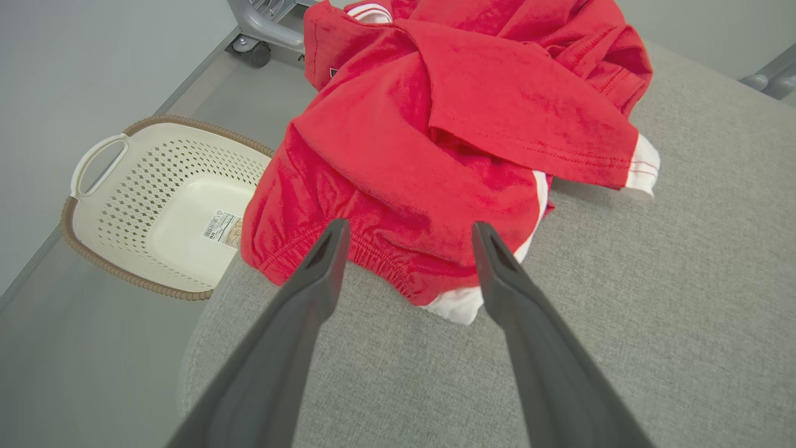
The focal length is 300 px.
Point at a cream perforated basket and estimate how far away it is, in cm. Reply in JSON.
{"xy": [133, 193], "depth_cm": 48.7}
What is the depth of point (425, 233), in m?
0.142
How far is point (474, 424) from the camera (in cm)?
15.8
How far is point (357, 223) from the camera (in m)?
0.158
